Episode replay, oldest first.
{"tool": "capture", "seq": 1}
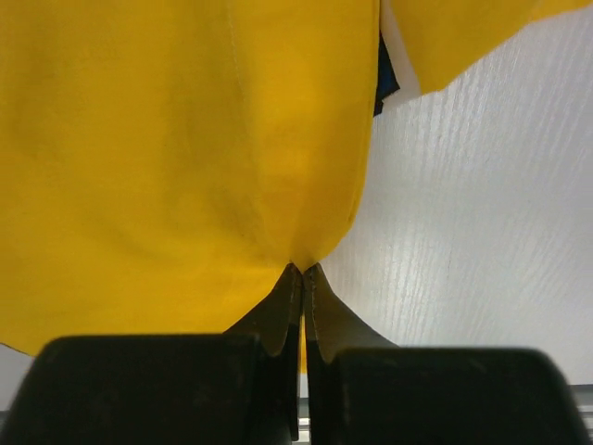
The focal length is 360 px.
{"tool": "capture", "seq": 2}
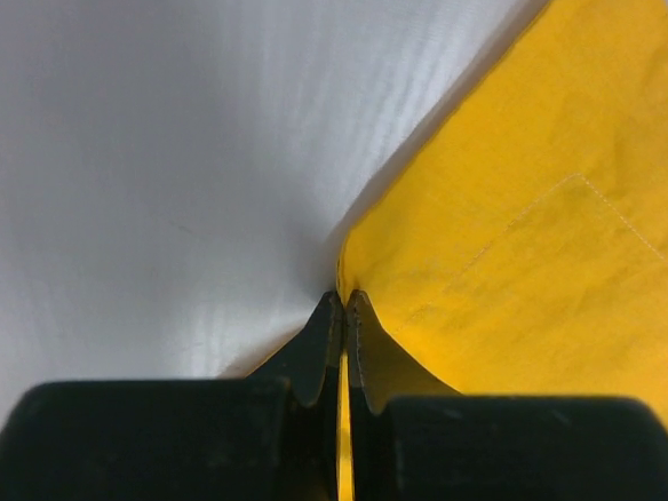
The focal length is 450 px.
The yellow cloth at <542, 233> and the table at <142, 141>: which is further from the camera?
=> The yellow cloth
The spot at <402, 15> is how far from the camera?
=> 10.0 cm
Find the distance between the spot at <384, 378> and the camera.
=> 7.9 cm
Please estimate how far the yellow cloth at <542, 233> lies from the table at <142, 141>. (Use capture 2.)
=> 12.2 cm
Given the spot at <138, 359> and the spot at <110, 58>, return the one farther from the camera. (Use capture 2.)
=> The spot at <138, 359>
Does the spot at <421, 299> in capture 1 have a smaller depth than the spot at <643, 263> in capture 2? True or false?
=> False
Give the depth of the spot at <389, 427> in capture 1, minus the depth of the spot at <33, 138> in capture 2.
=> -7.1 cm
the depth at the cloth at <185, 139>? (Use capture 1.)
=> 13.6 cm
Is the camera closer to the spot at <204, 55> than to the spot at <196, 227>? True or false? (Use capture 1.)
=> True
